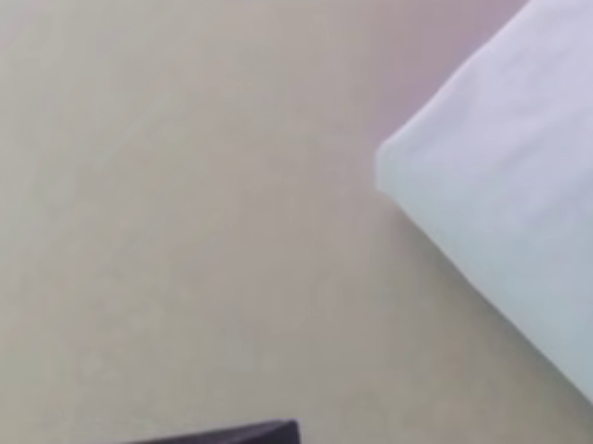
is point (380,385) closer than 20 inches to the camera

yes

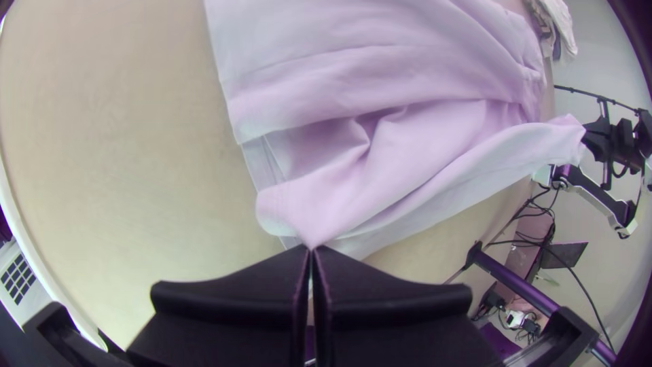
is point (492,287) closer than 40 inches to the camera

yes

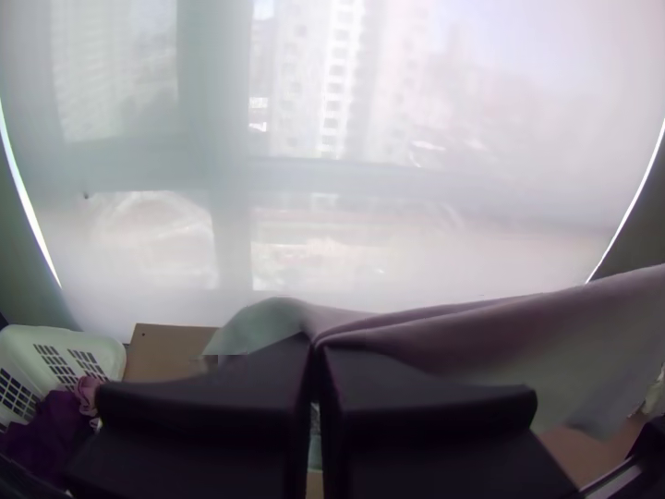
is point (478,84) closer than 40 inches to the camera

yes

